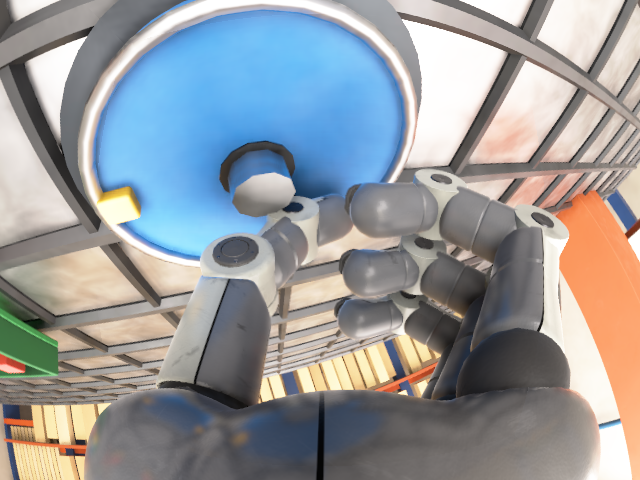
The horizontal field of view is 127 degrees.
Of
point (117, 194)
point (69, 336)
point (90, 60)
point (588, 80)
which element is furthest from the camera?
point (69, 336)

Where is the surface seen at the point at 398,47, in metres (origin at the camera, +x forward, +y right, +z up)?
(0.107, 0.036, 0.087)

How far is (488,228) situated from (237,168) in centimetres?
9.9

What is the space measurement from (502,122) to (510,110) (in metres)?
0.014

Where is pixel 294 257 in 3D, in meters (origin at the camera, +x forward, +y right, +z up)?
(0.121, -0.011, -0.007)

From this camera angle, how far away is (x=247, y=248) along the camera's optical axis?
0.104 metres

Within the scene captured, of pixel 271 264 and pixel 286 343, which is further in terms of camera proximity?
pixel 286 343

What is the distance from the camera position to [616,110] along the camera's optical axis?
0.681 ft

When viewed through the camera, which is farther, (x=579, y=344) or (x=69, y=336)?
(x=579, y=344)

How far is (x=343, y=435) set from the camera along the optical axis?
0.089ft

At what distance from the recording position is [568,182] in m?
0.383

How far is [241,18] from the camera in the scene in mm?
69

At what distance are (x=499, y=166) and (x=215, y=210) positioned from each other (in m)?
0.265

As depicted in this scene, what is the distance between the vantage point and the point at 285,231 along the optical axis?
121mm

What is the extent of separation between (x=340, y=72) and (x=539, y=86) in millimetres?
203

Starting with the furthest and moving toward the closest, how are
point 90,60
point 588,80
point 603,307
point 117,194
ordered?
point 603,307, point 588,80, point 117,194, point 90,60

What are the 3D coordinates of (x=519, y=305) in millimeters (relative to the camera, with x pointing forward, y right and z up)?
(50, 42, -14)

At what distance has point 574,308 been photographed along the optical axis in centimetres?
198.5

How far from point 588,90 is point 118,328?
59.0 cm

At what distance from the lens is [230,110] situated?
9.7 cm

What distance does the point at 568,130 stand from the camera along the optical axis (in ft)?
0.783

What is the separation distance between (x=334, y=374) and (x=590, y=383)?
2676mm

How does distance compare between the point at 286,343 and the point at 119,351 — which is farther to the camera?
the point at 286,343
